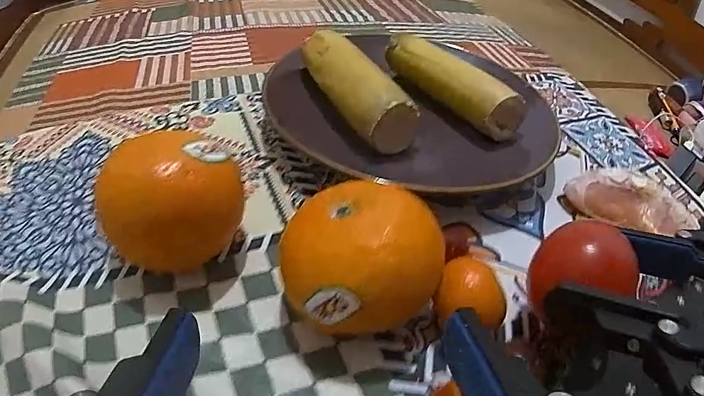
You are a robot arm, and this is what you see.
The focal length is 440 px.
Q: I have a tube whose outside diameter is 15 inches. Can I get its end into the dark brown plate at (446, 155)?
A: No
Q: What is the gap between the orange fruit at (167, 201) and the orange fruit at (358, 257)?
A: Approximately 1 inch
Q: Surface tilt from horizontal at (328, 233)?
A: Approximately 24 deg
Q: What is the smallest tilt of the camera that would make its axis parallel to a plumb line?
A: Approximately 48 deg
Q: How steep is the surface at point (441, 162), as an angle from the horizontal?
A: Approximately 5 deg
